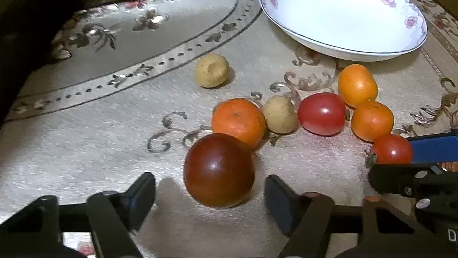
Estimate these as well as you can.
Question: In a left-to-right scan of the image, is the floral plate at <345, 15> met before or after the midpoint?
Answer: after

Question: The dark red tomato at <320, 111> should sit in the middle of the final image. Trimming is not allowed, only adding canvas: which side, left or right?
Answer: right

